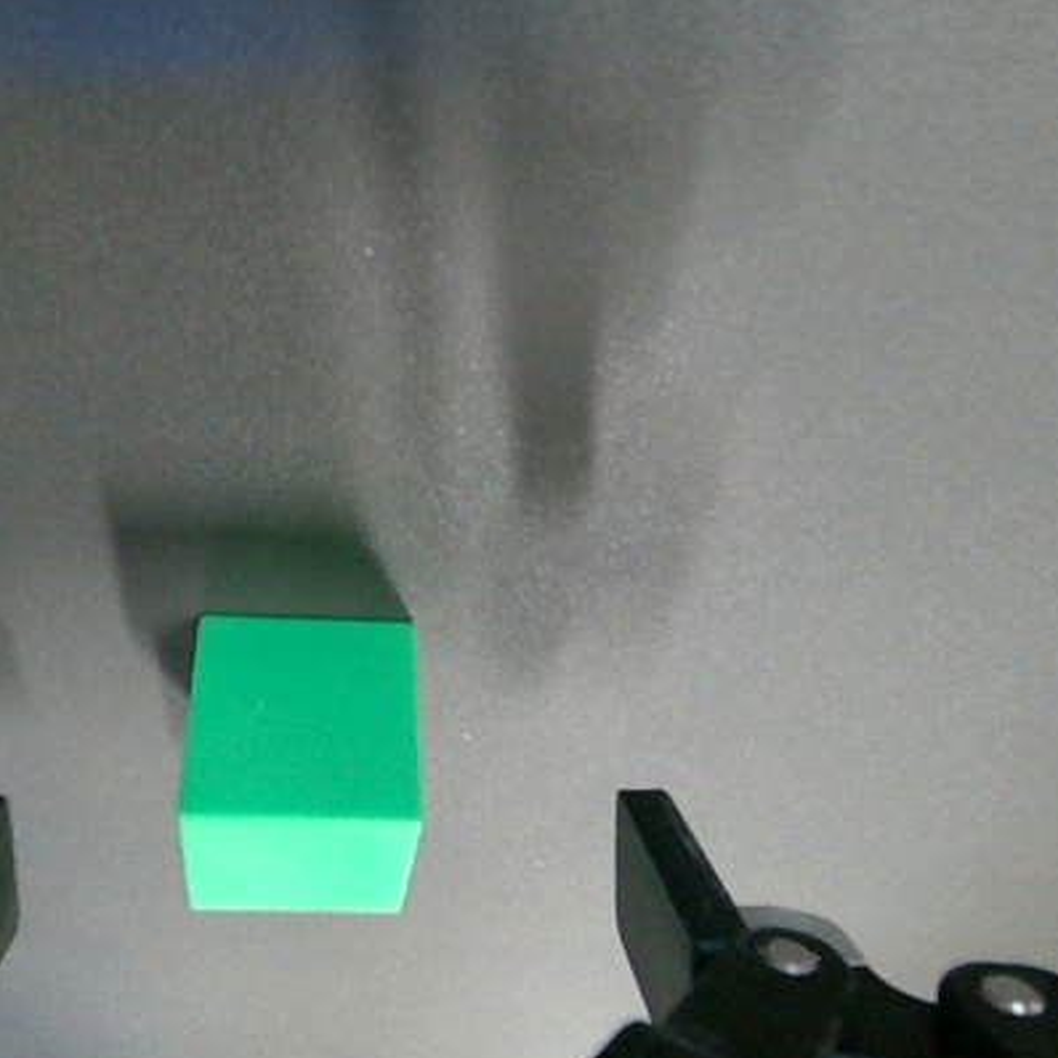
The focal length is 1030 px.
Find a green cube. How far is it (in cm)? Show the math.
Position in the image: (301, 790)
Endpoints: (300, 620), (300, 910)
Size in the image = 910 − 620 = 290 px
Physical size ≈ 4.5 cm
Distance from the camera = focal length × physical size / size in the image = 1030 × 4.5 / 290 = 16.0 cm
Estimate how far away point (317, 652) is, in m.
0.162
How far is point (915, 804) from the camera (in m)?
0.216
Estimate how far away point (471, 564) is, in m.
0.156
